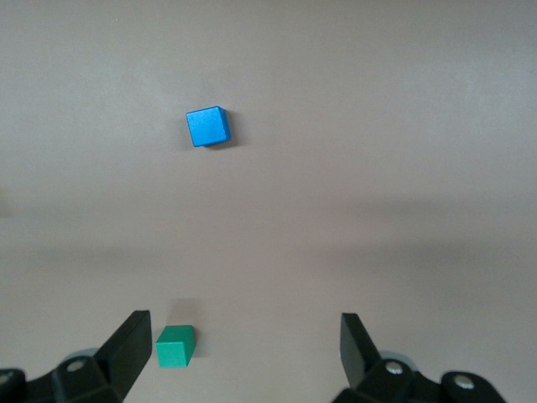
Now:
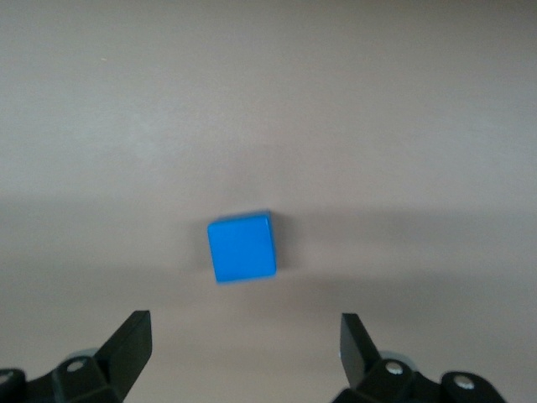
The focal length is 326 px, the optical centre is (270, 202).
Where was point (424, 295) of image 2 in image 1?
[322, 156]
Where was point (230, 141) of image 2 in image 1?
[198, 67]
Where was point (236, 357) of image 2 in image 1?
[212, 202]
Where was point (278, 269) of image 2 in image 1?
[233, 145]
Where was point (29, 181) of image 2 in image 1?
[80, 101]
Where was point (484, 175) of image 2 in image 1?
[352, 78]
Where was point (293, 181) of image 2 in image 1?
[237, 90]
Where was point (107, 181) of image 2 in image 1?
[127, 98]
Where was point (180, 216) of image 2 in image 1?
[172, 116]
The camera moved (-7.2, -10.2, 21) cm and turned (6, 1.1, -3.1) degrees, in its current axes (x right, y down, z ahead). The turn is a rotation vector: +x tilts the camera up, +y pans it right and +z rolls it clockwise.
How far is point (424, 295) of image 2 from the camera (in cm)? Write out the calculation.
Same point in image 1: (322, 156)
Lens distortion: small
Corrected for the turn = (322, 156) rotated by (-6, -1.1, 3.1) degrees = (317, 193)
Parallax in x = 317 - 424 = -107 px
Pixels from centre = 317 - 270 = 47 px
Depth = (focal length * move right - pixels from centre * move ahead) / parallax = (326 * (-7.2) - 47 * 21) / (-107) = (-2347.2 - 987) / (-107) = -3334.2 / (-107) = 31.2 cm
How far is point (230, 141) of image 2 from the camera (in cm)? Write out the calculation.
Same point in image 1: (198, 67)
Lens distortion: small
Corrected for the turn = (198, 67) rotated by (-6, -1.1, 3.1) degrees = (200, 101)
Parallax in y = 101 - 141 = -40 px
Pixels from centre = 101 - 202 = -101 px
Depth = (focal length * move down - pixels from centre * move ahead) / parallax = (326 * (-10.2) - (-101) * 21) / (-40) = (-3325.2 - (-2121)) / (-40) = -1204.2 / (-40) = 30.1 cm
